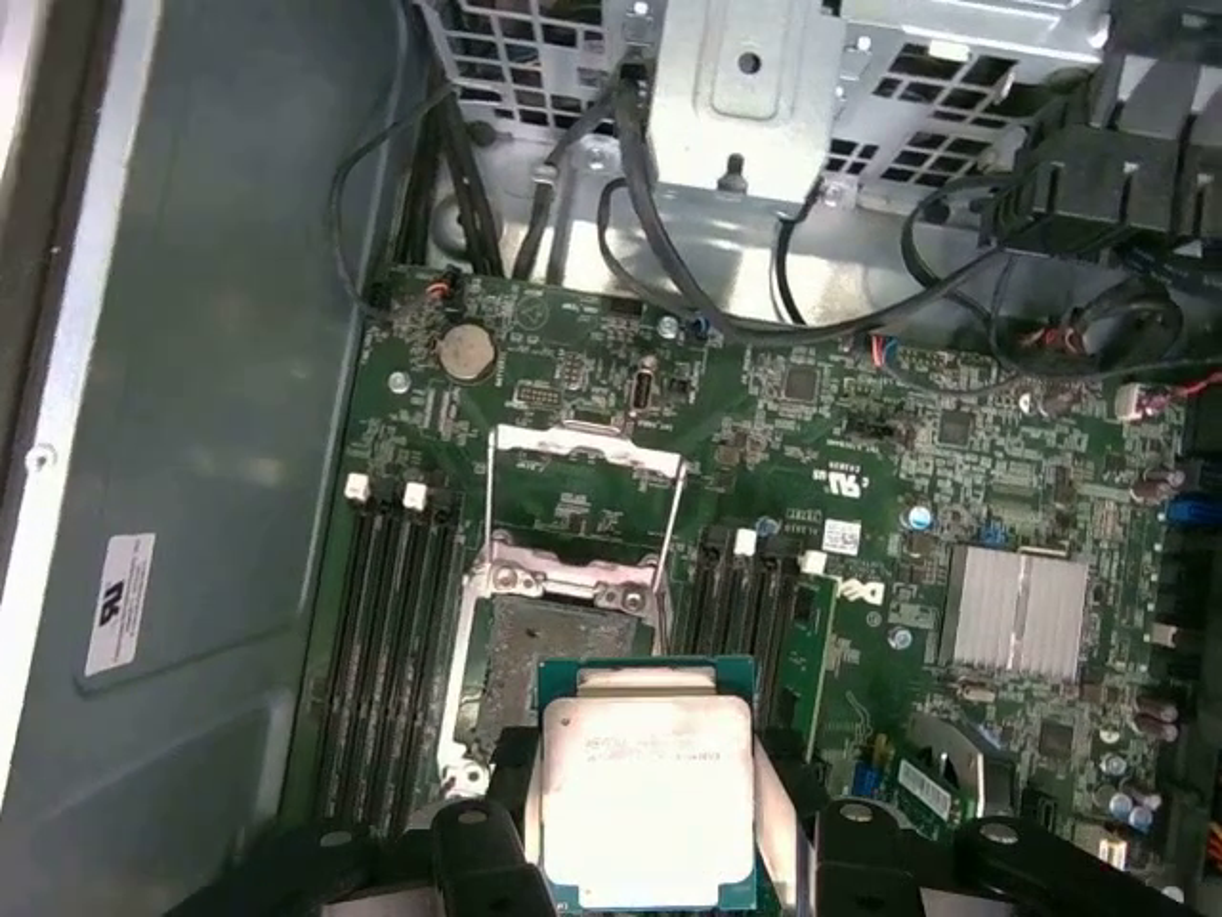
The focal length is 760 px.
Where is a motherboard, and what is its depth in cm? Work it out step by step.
Pixel: (579, 476)
Endpoints: (324, 539), (1149, 654)
Size in the image = √((1149 − 324)² + (654 − 539)²) = 833 px
Physical size ≈ 30.2 cm
Depth = focal length × physical size ÷ size in the image = 760 × 30.2 ÷ 833 = 27.6 cm
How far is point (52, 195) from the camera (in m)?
0.130
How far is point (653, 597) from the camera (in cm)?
26.7
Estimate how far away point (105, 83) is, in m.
0.131
